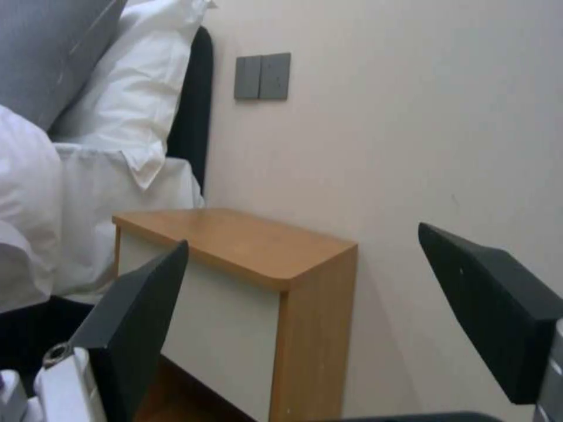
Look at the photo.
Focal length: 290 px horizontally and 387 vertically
Seen from the camera, the point at (46, 27) lies at a depth of five hundred eighty-nine millimetres.
Judging by eye, the point at (366, 396) is six hundred fifty-seven millimetres from the camera.
Judging by eye, the point at (65, 45) is six hundred eighteen millimetres from the camera.
The point at (408, 153) sits six hundred millimetres from the camera.
The distance from the point at (348, 91) to the point at (46, 27) is six hundred fifty-six millimetres.
Measured from the camera, the point at (397, 108) is six hundred nine millimetres away.
The camera sees the point at (388, 309) at a depth of six hundred twenty-seven millimetres.
